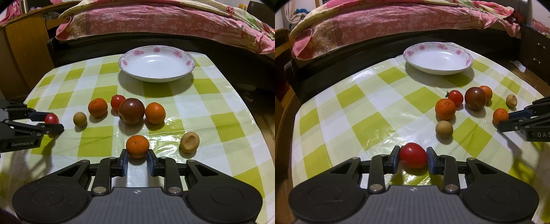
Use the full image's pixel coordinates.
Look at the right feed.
The distance of the spot at pixel (408, 105) from the desk at (378, 120) is about 6 centimeters.
Looking through the camera, the spot at pixel (324, 91) is about 27 centimeters away.
From the lens, the spot at pixel (466, 43) is about 49 centimeters away.
Out of the desk at (378, 120) and the spot at pixel (446, 72), closest to the camera is the desk at (378, 120).
Measured from the camera, the farther of the spot at pixel (476, 95) and the spot at pixel (408, 105) is the spot at pixel (408, 105).
